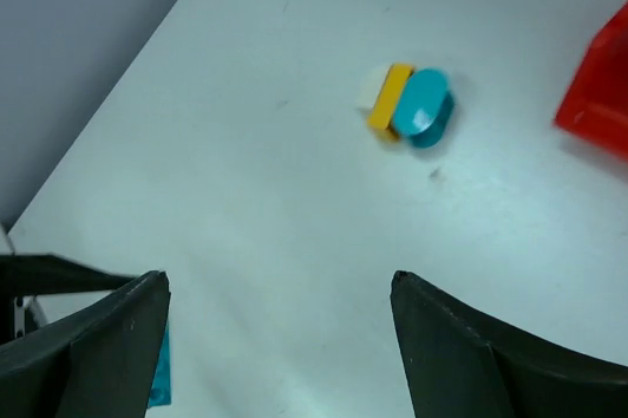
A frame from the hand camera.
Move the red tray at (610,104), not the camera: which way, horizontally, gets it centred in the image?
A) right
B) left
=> B
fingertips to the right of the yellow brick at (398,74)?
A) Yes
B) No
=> B
